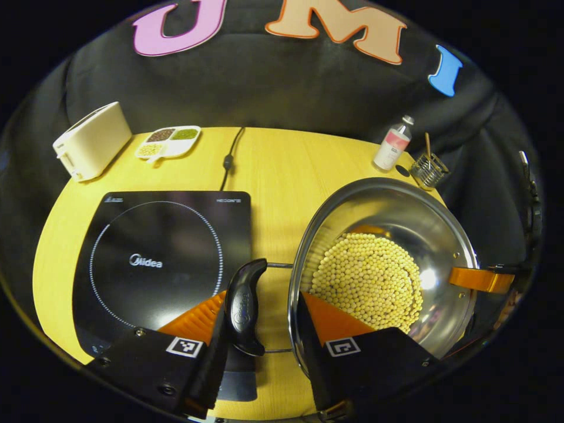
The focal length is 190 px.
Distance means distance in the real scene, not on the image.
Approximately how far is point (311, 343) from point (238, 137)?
0.492 m

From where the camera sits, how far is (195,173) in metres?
0.348

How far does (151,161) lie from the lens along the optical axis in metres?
0.323

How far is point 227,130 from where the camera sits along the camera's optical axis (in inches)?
18.03

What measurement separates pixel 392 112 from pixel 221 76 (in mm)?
495

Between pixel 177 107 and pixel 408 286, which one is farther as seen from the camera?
pixel 177 107

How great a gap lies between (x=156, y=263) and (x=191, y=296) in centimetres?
6.4

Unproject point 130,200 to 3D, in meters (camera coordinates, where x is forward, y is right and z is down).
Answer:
(0.224, -0.237, -0.021)

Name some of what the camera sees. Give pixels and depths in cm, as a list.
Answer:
- induction cooktop [161,264]: 18.1 cm

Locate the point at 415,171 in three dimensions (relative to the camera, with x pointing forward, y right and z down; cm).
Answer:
(45.6, 40.9, -13.9)

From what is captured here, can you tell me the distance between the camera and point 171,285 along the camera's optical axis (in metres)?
0.169

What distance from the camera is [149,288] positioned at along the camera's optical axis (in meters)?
0.159

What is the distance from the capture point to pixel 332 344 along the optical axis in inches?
2.44

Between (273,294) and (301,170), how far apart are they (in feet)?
0.950

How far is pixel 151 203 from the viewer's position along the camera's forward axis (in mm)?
229

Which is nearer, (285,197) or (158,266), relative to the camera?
(158,266)

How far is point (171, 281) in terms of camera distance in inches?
6.75

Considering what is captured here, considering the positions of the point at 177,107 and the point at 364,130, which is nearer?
the point at 177,107
